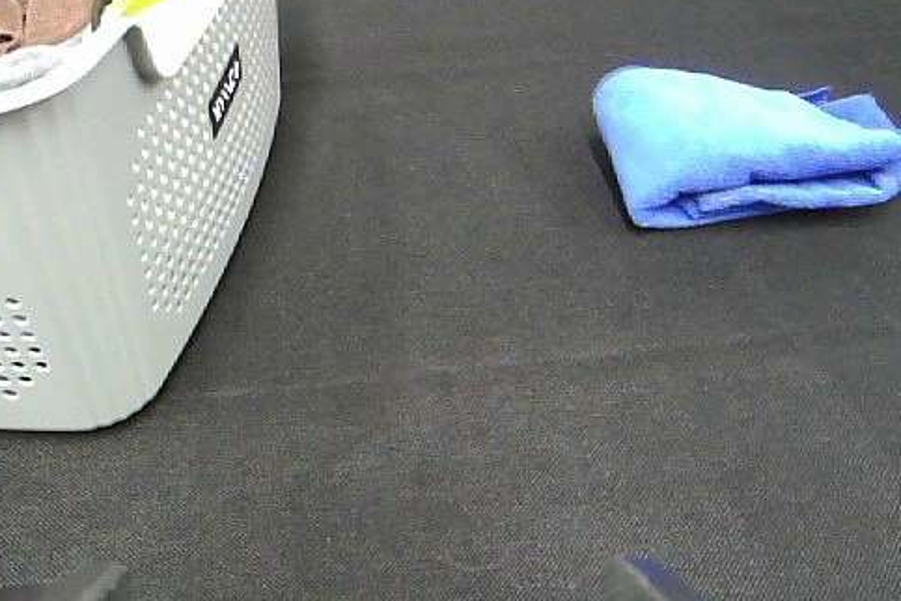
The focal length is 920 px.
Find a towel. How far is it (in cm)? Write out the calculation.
Position in the image: (754, 146)
Endpoints: (759, 86), (759, 215)
Size in the image = 215 - 86 = 129 px
Physical size ≈ 7.4 cm
Depth = focal length · physical size / size in the image = 920 · 7.4 / 129 = 52.8 cm
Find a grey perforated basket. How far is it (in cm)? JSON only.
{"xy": [49, 258], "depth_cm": 36.0}
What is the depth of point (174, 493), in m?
0.425
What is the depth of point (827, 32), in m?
0.681
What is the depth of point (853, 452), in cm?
43.8
